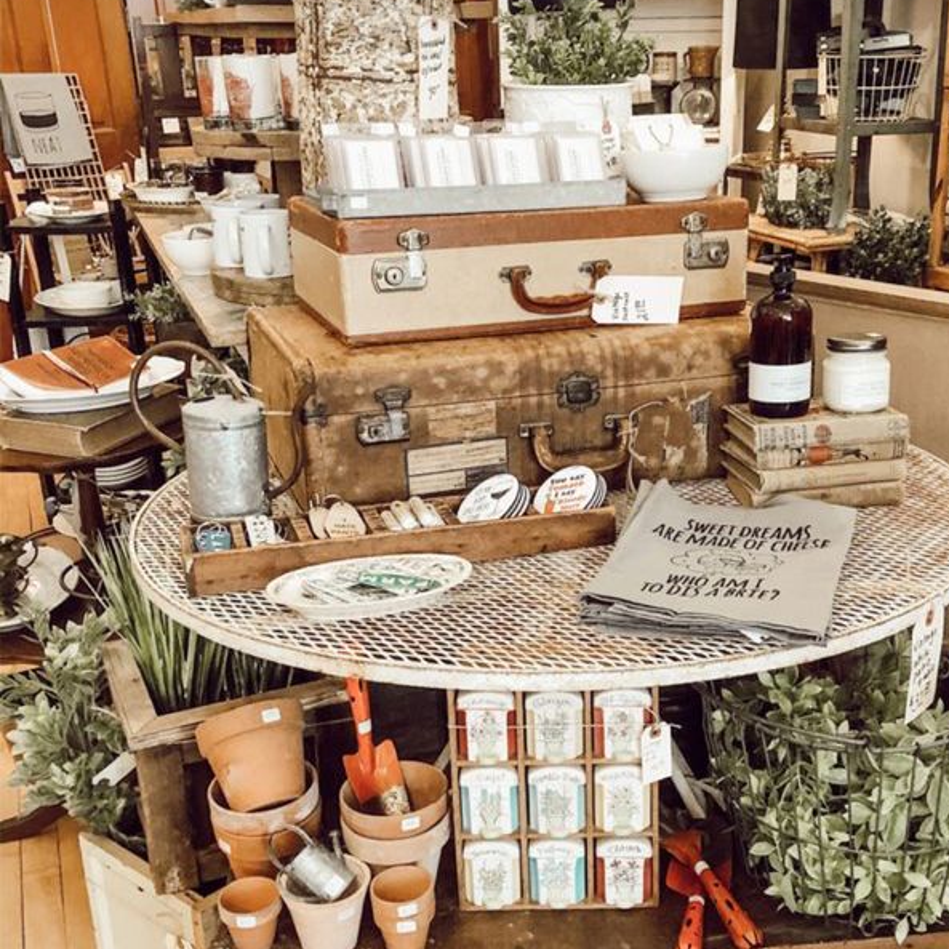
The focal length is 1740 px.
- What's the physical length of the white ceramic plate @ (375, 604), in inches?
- 8.0 inches
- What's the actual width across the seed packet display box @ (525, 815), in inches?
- 10.4 inches
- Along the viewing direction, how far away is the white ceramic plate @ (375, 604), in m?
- 1.720 meters
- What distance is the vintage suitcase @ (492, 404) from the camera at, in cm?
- 196.9 centimeters
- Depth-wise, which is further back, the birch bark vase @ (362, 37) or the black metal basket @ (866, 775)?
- the birch bark vase
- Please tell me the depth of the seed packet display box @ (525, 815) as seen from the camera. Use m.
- 1.777 meters
